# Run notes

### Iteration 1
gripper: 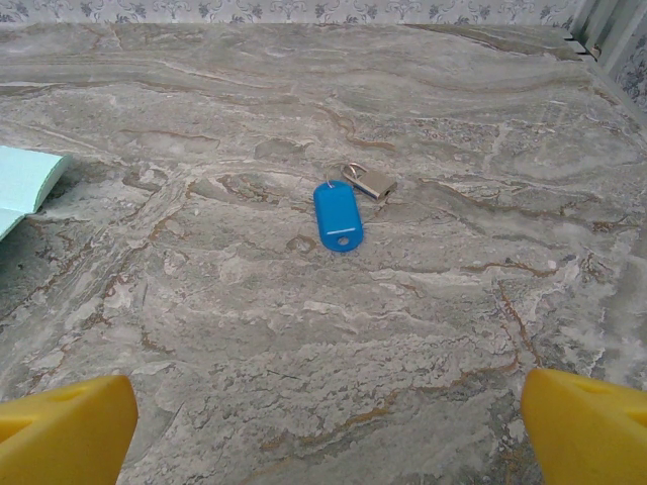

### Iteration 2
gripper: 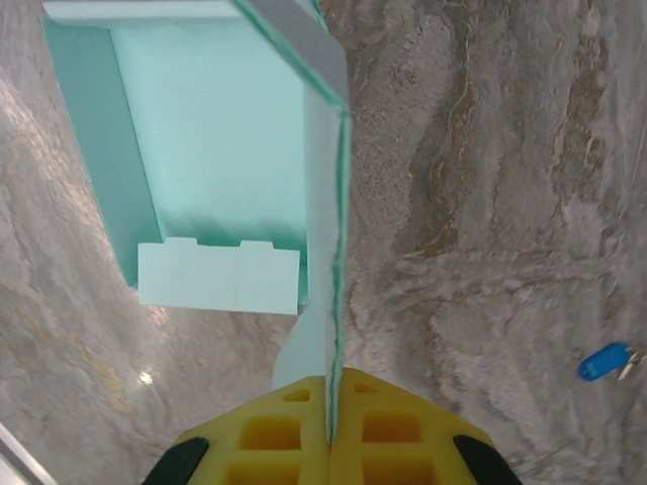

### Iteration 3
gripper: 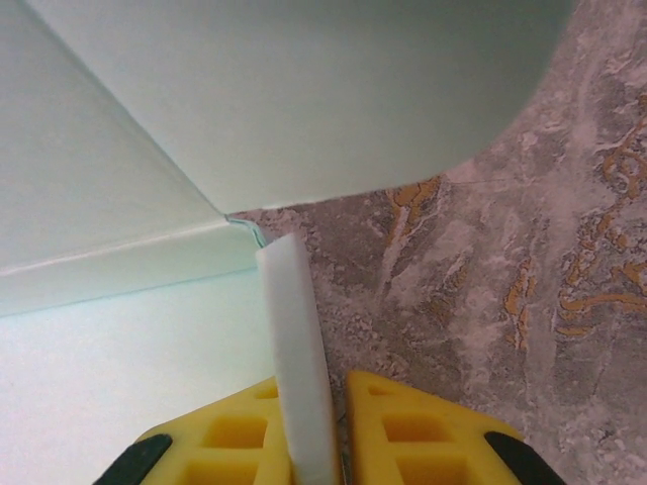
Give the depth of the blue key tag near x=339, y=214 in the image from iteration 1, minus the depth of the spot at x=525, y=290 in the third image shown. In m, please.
0.107 m.
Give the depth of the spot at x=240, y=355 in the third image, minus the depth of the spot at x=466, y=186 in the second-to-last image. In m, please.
-0.191 m.
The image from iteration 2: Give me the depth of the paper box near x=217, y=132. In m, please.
0.214 m.
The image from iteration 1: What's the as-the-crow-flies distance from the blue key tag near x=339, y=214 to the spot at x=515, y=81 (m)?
0.208 m.
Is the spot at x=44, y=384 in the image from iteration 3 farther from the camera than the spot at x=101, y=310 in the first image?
No.
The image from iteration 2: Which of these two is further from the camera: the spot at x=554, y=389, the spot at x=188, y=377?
The spot at x=554, y=389.
